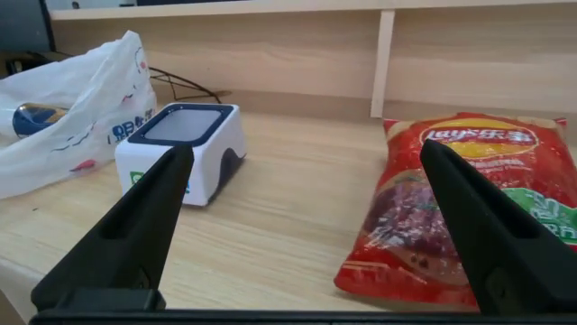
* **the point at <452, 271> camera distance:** 0.17 meters.
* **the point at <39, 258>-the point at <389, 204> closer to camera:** The point at <389, 204>.
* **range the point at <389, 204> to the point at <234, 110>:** 0.20 meters.
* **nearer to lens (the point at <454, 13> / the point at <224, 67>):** The point at <454, 13>.
